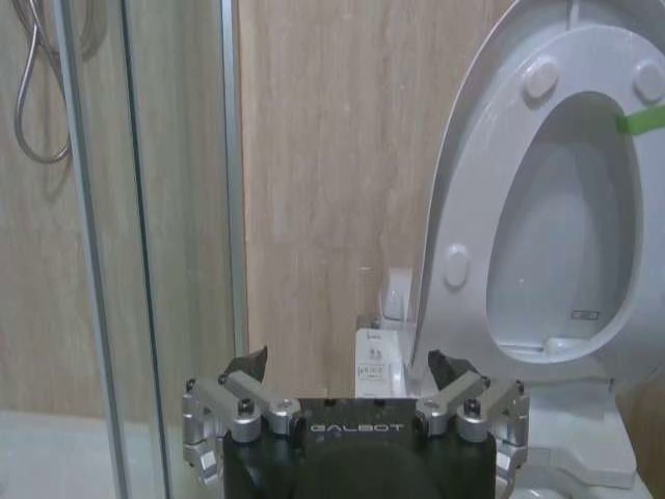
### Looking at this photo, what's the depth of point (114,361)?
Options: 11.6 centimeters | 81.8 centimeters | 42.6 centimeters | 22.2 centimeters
42.6 centimeters

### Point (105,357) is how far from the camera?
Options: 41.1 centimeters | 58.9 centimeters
41.1 centimeters

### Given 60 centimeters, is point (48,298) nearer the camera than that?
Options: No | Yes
No

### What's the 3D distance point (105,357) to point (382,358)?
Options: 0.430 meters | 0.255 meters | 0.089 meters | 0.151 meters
0.430 meters

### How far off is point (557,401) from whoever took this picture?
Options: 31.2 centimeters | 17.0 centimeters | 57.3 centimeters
57.3 centimeters

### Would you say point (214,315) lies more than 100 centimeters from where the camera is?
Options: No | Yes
No

